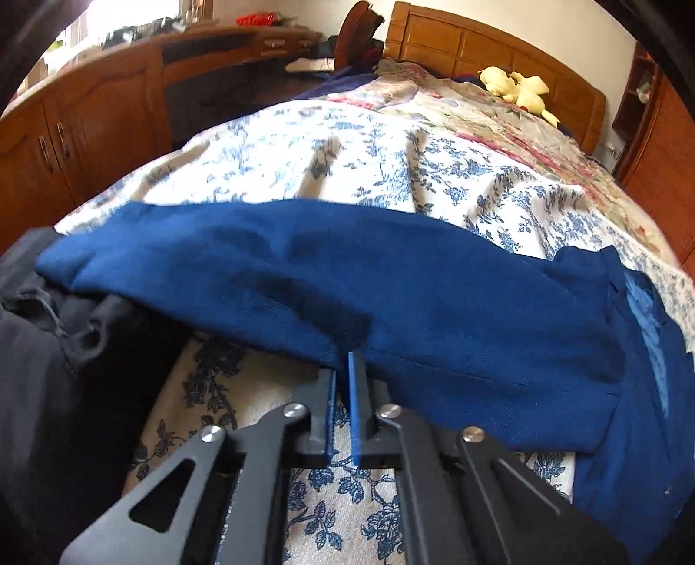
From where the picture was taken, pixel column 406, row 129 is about 34.6 cm away.
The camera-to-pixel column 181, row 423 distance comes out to 9.3 cm.
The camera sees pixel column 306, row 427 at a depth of 7.1 cm.
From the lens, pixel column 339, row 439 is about 10.8 cm away.
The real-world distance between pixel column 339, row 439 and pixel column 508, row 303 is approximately 12.2 cm.
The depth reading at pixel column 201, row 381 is 10.7 cm.
